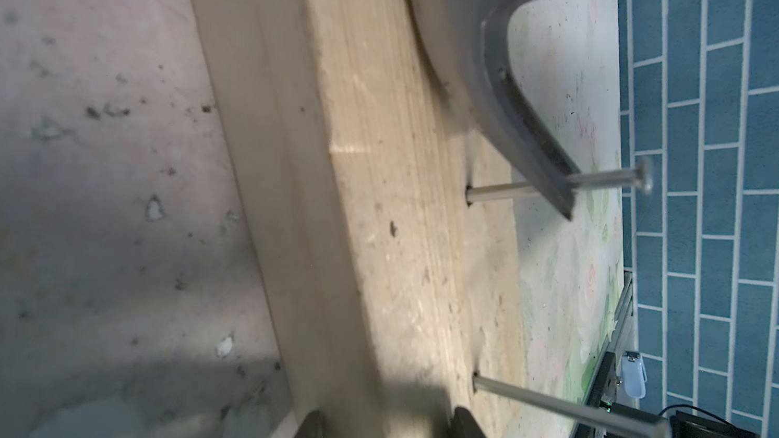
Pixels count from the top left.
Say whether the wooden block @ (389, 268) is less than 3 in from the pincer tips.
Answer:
Yes
